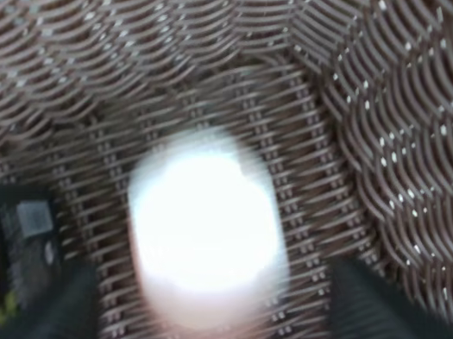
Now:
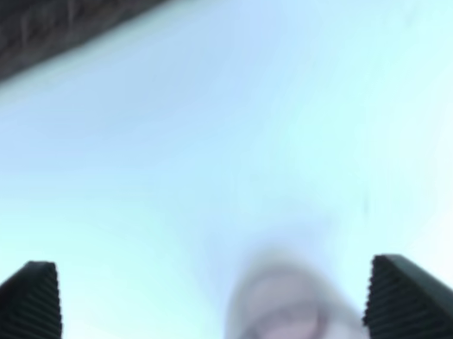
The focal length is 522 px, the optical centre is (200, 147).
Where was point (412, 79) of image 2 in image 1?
out of view
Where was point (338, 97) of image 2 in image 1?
out of view
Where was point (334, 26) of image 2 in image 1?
out of view
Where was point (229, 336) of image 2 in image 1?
out of view
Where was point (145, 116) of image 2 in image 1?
out of view
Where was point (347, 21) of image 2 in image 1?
out of view
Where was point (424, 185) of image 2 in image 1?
out of view
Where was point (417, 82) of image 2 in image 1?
out of view
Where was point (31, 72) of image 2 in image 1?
out of view
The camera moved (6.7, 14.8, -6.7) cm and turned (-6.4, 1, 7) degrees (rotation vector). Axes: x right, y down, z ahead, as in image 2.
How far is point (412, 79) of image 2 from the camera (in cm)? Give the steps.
In image 1: out of view, so can't triangulate
Estimated depth ≈ 27.9 cm
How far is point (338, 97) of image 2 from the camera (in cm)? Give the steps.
In image 1: out of view, so can't triangulate
Estimated depth ≈ 27.9 cm
